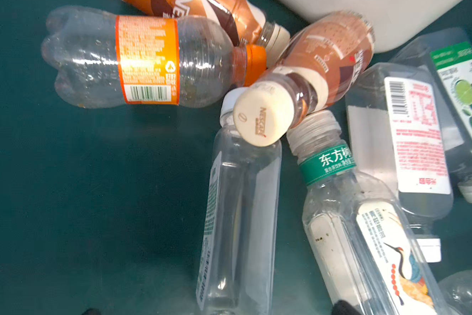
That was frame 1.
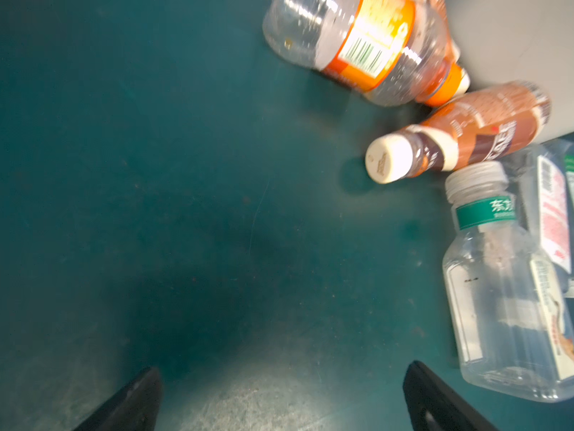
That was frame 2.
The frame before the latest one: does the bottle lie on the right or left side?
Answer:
Left.
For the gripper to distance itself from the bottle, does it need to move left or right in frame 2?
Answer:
Left.
